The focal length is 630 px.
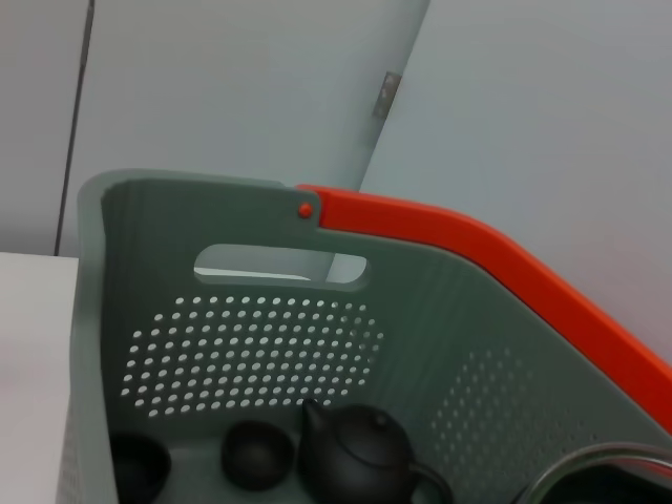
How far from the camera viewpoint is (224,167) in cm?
58.5

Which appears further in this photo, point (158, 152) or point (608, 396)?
point (158, 152)

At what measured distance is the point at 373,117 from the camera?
0.608 meters

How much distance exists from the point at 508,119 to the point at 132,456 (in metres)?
0.338

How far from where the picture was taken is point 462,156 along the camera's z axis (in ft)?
1.670

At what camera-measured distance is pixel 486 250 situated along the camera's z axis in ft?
1.285

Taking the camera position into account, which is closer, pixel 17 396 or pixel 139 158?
pixel 17 396

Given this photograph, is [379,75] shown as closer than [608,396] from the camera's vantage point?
No

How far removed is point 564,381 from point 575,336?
0.026 meters

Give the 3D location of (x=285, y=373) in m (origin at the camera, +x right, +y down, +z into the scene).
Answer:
(-0.038, 0.077, 0.415)

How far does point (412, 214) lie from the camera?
0.387 m

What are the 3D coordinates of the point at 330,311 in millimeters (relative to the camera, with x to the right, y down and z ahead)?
(-8, 36, 405)

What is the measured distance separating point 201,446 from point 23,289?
0.207 m

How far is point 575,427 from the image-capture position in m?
0.341

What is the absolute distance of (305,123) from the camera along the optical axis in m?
0.588

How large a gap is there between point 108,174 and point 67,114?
0.845 feet

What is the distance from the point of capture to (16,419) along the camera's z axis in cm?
39.1
